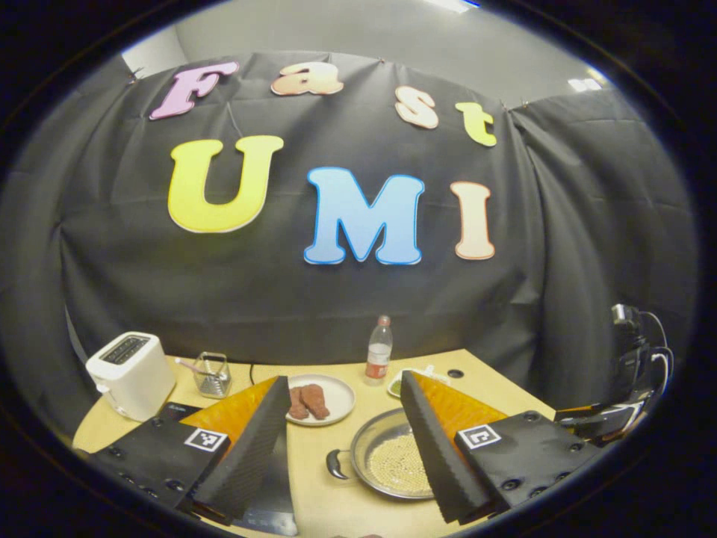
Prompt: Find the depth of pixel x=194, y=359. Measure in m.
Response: Around 0.585 m.

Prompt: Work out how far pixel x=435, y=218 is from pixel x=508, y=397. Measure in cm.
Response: Around 67.2 cm.

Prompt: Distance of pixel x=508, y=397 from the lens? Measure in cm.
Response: Around 47.9 cm.

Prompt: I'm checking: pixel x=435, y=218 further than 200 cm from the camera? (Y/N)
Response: N.

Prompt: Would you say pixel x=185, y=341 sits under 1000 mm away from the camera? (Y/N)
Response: Y.

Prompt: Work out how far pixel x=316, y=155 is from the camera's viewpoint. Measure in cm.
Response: Around 62.1 cm.

